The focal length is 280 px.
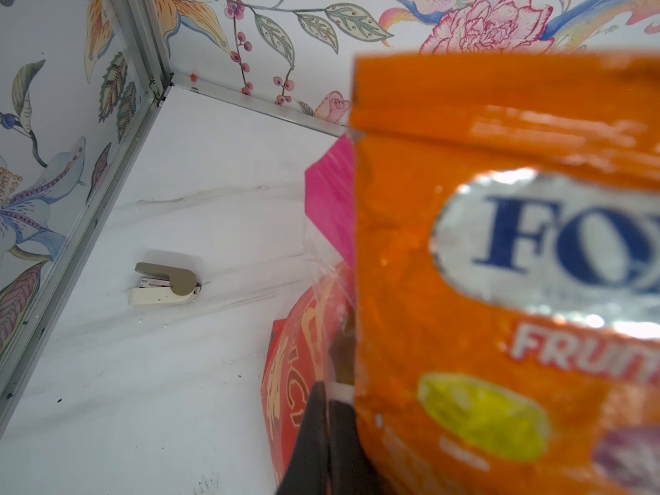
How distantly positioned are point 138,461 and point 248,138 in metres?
0.371

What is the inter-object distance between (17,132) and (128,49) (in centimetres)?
19.1

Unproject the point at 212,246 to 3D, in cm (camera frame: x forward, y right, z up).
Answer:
(34.0, -14.5, 0.2)

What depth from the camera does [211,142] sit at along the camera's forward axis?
389mm

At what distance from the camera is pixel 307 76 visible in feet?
1.353

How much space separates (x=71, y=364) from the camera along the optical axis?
0.883ft

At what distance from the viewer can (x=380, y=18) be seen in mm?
337

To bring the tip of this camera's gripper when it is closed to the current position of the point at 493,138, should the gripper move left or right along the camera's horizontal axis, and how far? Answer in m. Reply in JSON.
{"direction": "right", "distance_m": 0.031}

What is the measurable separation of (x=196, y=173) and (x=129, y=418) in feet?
0.869

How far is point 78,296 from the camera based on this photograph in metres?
0.288

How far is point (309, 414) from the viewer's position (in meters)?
0.079

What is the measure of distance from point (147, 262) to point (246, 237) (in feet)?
0.369

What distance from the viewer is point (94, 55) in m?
0.319

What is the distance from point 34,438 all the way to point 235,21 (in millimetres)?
469

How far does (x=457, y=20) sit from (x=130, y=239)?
45.9 cm

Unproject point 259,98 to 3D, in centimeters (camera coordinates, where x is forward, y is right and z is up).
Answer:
(45.2, -11.7, 23.0)

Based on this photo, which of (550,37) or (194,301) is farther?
(550,37)

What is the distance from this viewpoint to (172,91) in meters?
0.402

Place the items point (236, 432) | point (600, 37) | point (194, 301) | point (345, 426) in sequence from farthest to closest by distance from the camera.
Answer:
point (600, 37), point (194, 301), point (236, 432), point (345, 426)

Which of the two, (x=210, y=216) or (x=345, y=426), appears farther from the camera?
(x=210, y=216)

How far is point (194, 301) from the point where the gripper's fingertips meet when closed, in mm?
267

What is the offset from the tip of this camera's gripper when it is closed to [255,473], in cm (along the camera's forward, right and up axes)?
(18.3, -7.3, -16.1)

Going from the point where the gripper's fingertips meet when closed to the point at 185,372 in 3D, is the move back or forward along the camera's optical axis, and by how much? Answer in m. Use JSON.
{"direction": "forward", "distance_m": 0.194}

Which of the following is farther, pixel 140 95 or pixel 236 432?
pixel 140 95

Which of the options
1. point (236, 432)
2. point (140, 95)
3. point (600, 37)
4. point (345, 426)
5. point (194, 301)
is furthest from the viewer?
point (140, 95)

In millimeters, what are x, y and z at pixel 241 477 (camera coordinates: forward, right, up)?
(275, -87, -210)

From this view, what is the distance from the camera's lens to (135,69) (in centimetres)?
39.5
